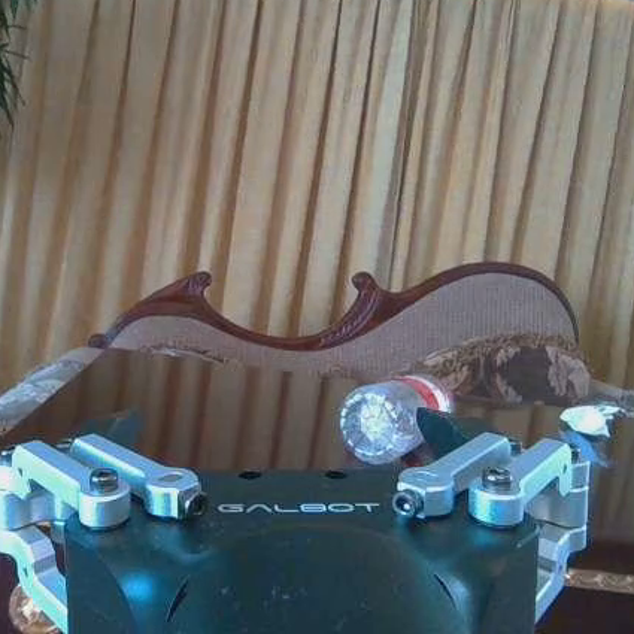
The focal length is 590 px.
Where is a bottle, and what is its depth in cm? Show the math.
Location: (378, 410)
Opposite edges: (364, 386), (420, 442)
Size in pixels = √((420 − 364)² + (442 − 386)²) = 79 px
Actual size ≈ 6.6 cm
Depth = focal length × actual size ÷ size in pixels = 590 × 6.6 ÷ 79 = 49.3 cm
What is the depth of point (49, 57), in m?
2.447
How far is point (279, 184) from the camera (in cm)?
254.0
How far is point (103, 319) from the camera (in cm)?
250.3
